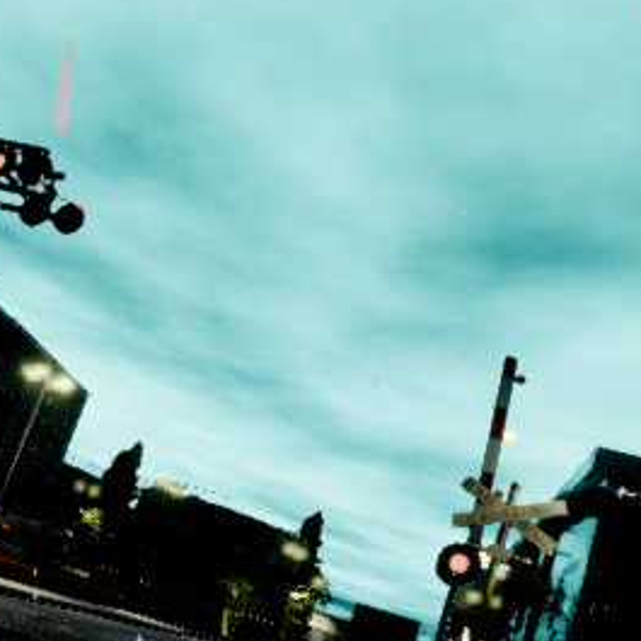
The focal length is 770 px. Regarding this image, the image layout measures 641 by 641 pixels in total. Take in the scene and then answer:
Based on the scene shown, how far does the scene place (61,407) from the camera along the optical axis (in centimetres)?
5601

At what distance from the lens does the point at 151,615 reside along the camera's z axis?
224 ft

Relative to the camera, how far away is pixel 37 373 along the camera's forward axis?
3650 cm

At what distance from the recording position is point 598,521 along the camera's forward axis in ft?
83.5

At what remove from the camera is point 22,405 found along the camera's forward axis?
50.6 meters

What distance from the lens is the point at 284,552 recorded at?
74687 mm
